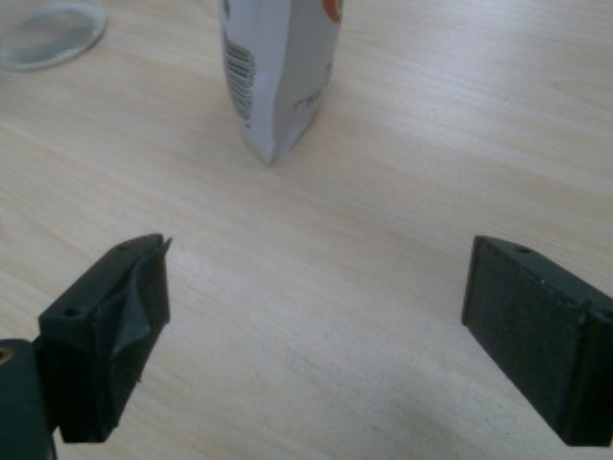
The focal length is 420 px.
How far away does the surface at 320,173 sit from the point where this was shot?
18.5 centimetres.
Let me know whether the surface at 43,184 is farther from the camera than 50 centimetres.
No.
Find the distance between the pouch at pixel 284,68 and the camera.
15.2 centimetres.
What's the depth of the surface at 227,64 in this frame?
16.6 centimetres.
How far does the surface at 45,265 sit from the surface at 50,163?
6.0 centimetres.
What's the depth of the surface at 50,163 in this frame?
19.4 centimetres.
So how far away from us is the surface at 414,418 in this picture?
12.8 centimetres.
